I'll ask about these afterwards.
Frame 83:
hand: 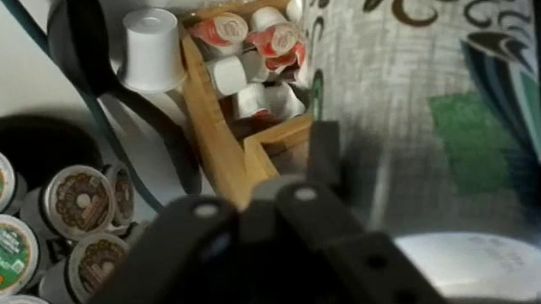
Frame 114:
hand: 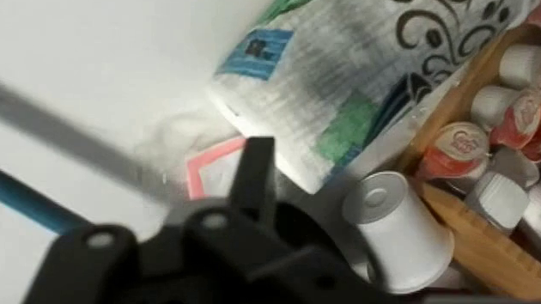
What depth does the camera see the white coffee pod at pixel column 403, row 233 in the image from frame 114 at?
12.1 inches

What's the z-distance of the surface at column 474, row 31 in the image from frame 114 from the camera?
10.0 inches

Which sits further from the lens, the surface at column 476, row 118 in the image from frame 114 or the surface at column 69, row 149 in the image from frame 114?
the surface at column 476, row 118 in the image from frame 114

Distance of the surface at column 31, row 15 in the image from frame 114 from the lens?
8.5 inches

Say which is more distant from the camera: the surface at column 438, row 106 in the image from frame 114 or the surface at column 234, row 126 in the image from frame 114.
the surface at column 438, row 106 in the image from frame 114

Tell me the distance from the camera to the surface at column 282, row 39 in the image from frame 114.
9.3 inches

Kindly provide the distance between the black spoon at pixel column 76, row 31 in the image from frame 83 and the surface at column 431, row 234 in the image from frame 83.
12.0 inches

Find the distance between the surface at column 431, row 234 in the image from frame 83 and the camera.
5.4 inches

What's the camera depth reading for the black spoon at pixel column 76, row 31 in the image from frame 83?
15.2 inches

